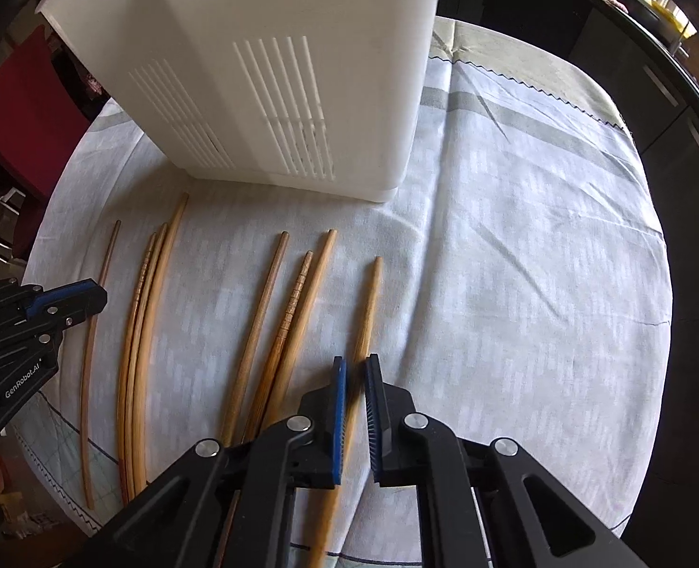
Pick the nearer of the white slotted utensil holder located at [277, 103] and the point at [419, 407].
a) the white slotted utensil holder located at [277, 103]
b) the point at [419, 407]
a
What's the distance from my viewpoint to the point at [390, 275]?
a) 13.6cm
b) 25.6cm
a
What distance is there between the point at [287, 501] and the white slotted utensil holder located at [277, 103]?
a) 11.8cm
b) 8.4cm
a
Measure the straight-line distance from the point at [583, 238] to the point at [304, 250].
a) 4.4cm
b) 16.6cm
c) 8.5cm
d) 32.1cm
b
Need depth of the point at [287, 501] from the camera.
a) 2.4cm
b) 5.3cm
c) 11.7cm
b
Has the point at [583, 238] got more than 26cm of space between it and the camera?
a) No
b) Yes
a
